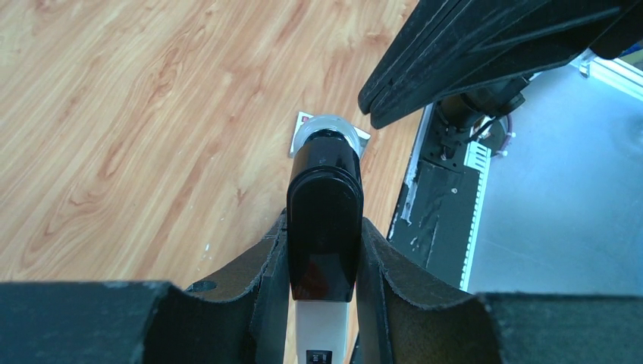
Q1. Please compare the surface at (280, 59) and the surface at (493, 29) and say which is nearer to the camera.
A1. the surface at (493, 29)

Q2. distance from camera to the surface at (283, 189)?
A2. 0.439 m

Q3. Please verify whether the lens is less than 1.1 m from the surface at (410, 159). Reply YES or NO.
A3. YES

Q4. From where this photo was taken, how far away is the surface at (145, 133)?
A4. 0.419 m

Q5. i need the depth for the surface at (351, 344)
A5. 0.399 m

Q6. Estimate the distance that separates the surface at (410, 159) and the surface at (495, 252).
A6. 0.187 m

